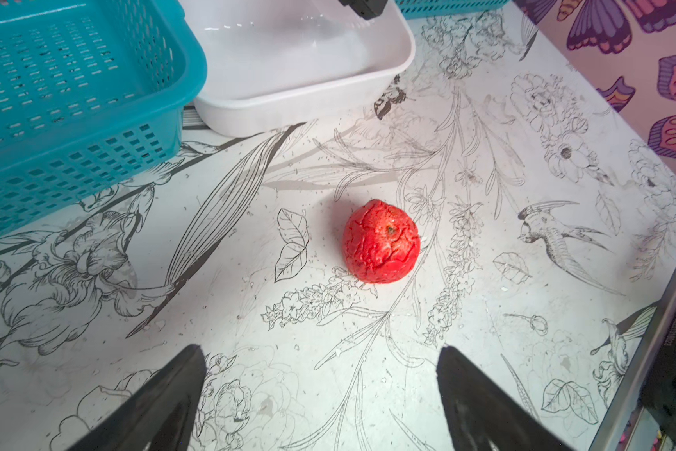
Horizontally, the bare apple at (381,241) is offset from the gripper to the right.
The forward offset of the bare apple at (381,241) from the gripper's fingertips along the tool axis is 4.4 inches.
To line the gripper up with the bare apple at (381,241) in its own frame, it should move 1.8 inches right and 0.9 inches down.
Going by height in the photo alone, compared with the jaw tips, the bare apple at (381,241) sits higher.
